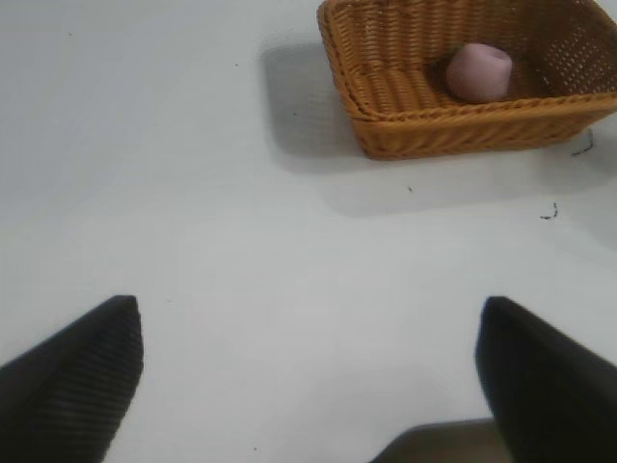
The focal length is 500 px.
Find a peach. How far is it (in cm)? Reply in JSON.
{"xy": [479, 72], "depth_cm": 45.4}
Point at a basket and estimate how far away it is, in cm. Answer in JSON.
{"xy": [434, 130], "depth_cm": 38.4}
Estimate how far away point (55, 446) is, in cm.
8.6
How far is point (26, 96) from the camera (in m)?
0.474
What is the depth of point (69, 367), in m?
0.090
